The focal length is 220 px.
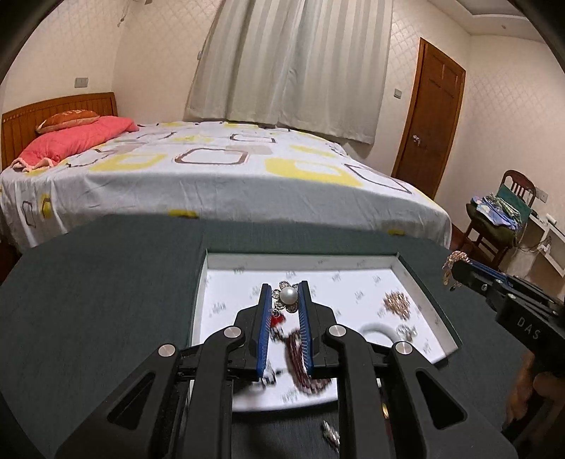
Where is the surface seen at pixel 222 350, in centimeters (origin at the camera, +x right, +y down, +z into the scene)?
(-2.1, 3.8, 6.4)

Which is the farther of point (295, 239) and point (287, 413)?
point (295, 239)

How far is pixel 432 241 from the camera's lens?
0.561 metres

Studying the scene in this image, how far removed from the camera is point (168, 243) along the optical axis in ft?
1.162

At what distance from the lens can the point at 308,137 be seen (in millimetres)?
1484

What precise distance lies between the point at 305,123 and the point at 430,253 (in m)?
1.515

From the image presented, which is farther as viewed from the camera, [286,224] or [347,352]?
[286,224]

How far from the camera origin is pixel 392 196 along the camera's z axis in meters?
0.531

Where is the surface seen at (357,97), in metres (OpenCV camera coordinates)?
(0.628, -1.211, 1.530)

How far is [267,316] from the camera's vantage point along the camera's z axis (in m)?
0.092

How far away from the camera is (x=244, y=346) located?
0.071 m

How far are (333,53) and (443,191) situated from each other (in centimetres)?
201.9

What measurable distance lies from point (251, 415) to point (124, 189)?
548 millimetres

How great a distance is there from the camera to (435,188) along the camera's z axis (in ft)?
7.142

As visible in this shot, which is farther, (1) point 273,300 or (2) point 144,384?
(1) point 273,300

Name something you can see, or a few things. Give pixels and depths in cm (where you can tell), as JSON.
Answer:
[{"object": "dark green round table", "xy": [106, 282], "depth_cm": 23.6}, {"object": "chair", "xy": [499, 233]}, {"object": "white-lined tray", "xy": [300, 263], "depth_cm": 32.4}, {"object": "bed", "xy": [212, 166], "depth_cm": 51.2}, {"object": "pearl brooch", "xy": [287, 296], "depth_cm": 12.5}, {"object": "pale bangle", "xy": [378, 330]}]

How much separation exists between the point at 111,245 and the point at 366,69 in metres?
2.100

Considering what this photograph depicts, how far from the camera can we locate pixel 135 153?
598 millimetres
